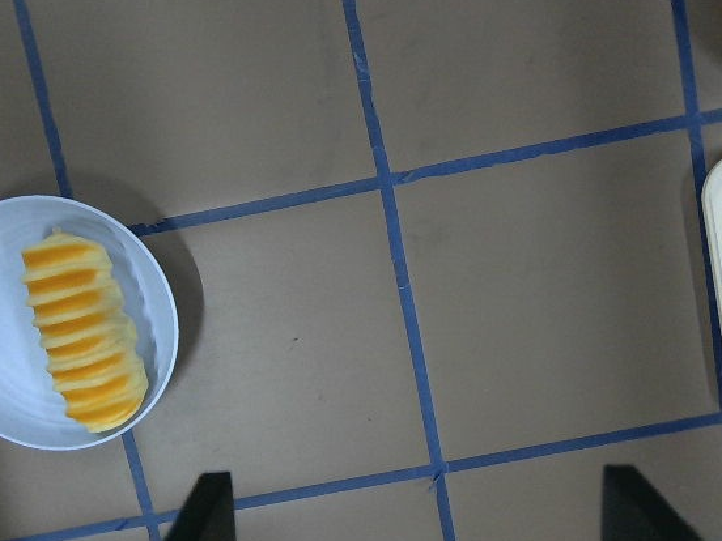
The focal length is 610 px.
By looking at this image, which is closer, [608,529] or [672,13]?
[608,529]

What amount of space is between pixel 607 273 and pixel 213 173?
1.041 feet

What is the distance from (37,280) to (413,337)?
284 mm

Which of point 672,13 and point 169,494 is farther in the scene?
point 169,494

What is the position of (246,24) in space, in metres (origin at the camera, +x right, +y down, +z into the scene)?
(-0.086, -0.185, 0.455)

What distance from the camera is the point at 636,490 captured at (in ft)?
0.427

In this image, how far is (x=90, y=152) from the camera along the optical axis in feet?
1.551

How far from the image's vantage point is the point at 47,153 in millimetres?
474

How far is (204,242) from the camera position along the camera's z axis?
48.1cm

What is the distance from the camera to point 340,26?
45.3cm

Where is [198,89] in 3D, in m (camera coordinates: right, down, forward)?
(-0.124, -0.138, 0.463)

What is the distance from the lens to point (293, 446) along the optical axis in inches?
19.83

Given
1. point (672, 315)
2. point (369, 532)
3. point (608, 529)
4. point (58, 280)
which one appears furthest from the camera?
point (369, 532)

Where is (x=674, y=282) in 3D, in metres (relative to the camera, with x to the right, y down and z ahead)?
(0.246, 0.010, 0.475)

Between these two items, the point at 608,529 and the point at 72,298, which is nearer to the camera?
the point at 608,529

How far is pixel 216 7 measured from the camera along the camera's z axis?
454 mm

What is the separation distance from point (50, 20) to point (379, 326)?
1.125 feet

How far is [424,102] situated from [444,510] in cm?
33.2

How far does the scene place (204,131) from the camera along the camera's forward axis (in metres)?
0.468

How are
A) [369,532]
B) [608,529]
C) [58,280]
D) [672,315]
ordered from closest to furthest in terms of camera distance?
[608,529] < [58,280] < [672,315] < [369,532]

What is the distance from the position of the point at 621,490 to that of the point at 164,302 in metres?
0.398

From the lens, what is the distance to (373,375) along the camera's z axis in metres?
0.493

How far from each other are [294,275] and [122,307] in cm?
13.5
